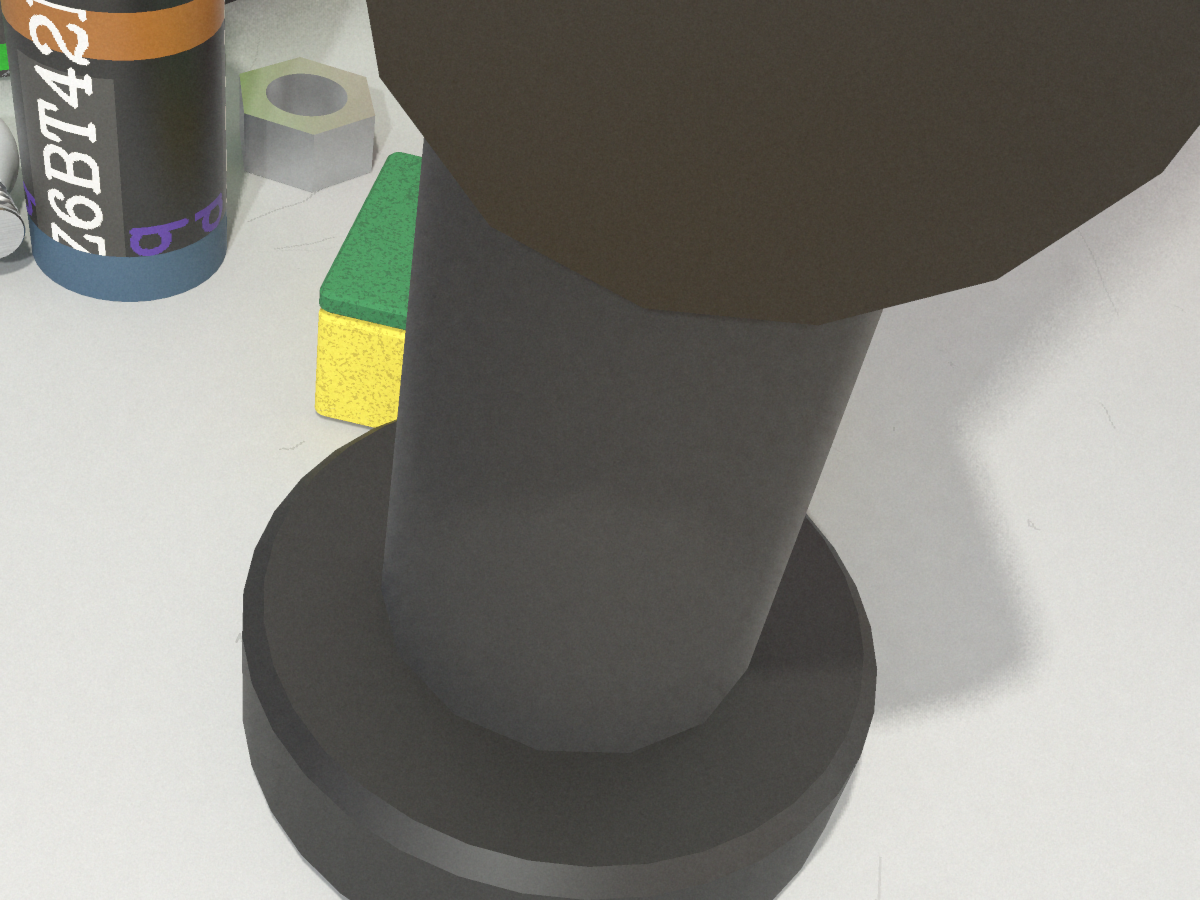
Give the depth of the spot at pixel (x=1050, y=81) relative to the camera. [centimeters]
15.9
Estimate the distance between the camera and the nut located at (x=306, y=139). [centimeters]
42.9
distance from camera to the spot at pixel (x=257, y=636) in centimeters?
27.8
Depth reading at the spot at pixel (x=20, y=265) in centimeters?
39.5
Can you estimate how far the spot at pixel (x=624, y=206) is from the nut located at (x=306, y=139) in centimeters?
28.4
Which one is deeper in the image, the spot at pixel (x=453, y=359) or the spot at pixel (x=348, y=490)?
spot at pixel (x=348, y=490)
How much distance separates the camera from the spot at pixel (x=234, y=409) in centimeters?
36.9
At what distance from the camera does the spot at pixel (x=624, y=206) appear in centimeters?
16.6
